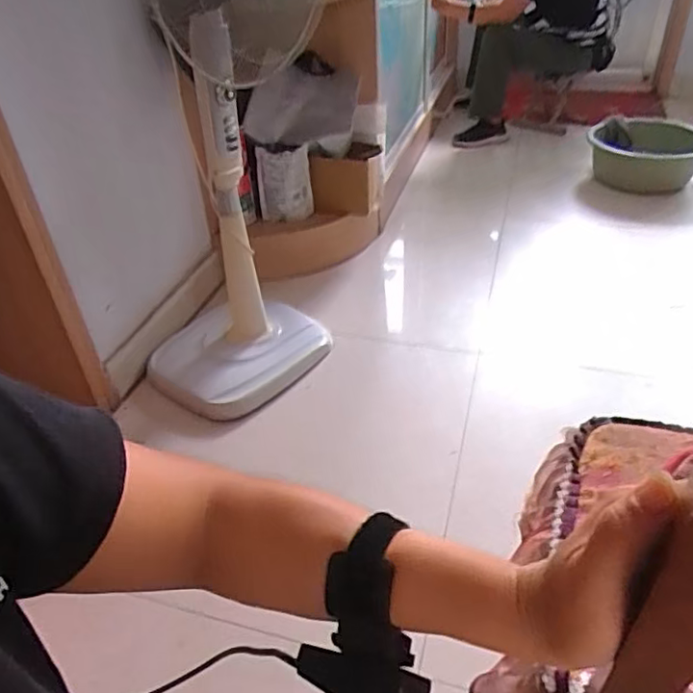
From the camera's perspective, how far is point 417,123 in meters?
2.102

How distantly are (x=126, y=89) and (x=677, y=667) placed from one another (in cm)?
124.2

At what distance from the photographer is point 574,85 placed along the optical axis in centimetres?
239.4

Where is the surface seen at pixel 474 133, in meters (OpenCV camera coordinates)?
(0.522, -0.866, 2.373)

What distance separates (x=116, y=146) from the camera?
1.234m

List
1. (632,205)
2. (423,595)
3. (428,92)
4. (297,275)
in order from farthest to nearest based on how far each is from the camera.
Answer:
(428,92)
(632,205)
(297,275)
(423,595)

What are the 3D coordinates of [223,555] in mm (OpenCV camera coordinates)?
(-69, 118, 328)

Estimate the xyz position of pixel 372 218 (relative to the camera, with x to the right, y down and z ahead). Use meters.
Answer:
(0.078, -0.381, 1.729)

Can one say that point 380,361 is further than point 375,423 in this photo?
Yes

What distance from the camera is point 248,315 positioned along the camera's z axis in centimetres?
141.1

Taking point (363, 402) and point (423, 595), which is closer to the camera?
point (423, 595)

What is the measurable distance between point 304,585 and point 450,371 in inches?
43.28

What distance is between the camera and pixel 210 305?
4.762ft

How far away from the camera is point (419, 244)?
1.925 meters

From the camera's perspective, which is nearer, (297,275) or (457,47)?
(297,275)

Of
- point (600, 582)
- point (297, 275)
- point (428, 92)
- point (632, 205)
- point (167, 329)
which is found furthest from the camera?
point (428, 92)

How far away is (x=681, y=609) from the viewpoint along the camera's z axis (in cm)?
20.0

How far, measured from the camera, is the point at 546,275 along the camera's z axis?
1994mm

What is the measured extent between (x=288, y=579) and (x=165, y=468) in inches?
3.70

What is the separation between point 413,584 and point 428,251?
5.448 ft

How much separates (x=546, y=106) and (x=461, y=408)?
1756 millimetres

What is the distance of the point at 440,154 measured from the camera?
2313mm

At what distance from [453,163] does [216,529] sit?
7.016ft
